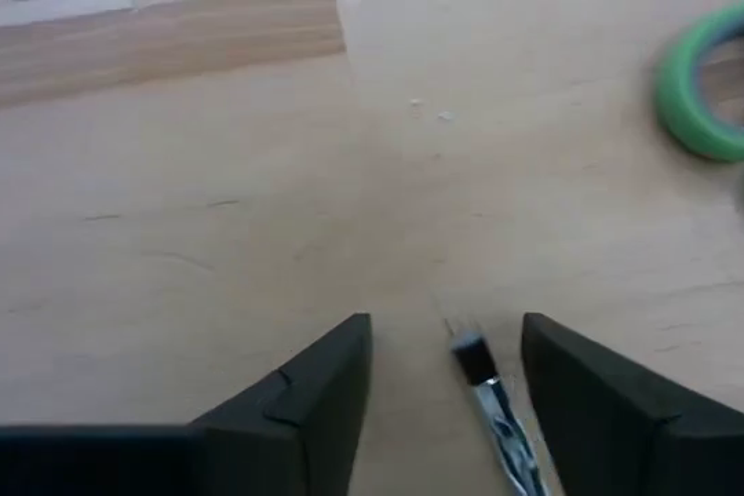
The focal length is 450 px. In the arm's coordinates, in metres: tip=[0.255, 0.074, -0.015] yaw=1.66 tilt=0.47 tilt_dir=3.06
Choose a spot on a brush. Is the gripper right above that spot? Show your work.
Brush: at (491, 400)
Where the gripper would land: (448, 329)
Gap right in the image ≈ 0.010 m
Gap up in the image ≈ -0.017 m
Image right, in the arm's axes = (cos(yaw), sin(yaw)) = (cos(1.66), sin(1.66)) = (-0.089, 0.996)
Image up, in the arm's axes = (-sin(yaw), cos(yaw)) = (-0.996, -0.089)
Move = gap right * image right + gap up * image up = 0.010 * (-0.089, 0.996) + (-0.017) * (-0.996, -0.089) = (0.016, 0.011) m
New position = tip + move = (0.255, 0.074) + (0.016, 0.011) = (0.271, 0.085) m
Length of the move = sqrt(0.016^2 + 0.011^2) = 0.019 m
Lined up (within 0.02 m)? 0.019 < 0.02, so yes
